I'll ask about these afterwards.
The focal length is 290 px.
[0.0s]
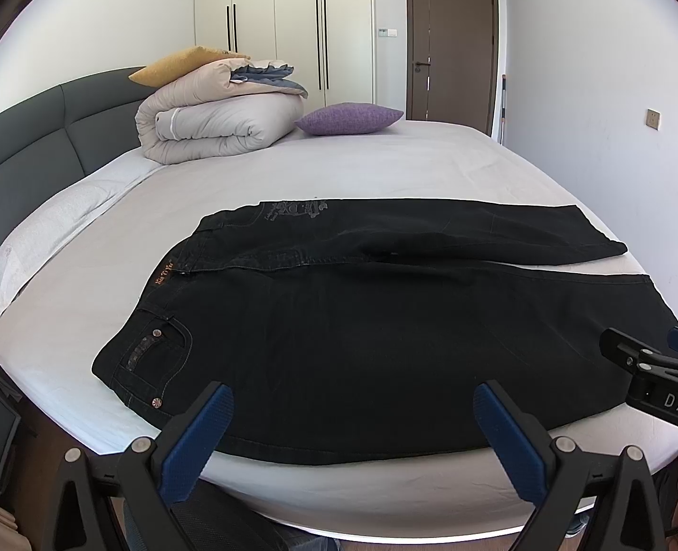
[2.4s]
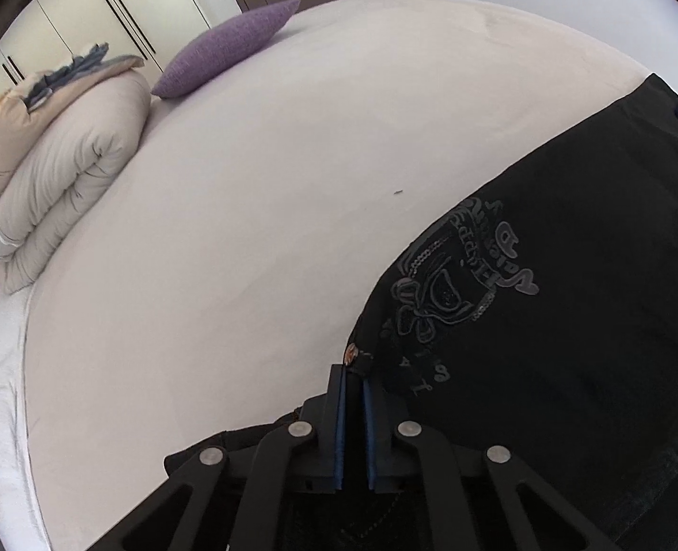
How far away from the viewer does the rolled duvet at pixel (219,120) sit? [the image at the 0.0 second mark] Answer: 91.8 cm.
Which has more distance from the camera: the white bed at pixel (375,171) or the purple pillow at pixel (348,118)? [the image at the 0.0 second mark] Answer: The purple pillow.
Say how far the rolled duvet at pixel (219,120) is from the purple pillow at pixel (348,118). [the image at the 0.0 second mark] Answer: 49.3 cm.
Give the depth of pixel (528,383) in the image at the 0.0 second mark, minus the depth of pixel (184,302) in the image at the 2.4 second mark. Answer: -6.1 cm.
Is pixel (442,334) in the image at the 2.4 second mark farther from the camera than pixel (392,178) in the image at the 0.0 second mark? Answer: No.
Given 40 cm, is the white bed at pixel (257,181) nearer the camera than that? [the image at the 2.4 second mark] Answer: Yes.
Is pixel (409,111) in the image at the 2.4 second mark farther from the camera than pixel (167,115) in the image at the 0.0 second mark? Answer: No.
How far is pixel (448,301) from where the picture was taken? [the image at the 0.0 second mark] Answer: 28.8 cm.
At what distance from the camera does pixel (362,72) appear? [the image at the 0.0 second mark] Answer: 208.5 cm.
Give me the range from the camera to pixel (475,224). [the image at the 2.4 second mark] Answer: 12.1 cm.
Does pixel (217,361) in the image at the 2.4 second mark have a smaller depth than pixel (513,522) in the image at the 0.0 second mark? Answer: No.
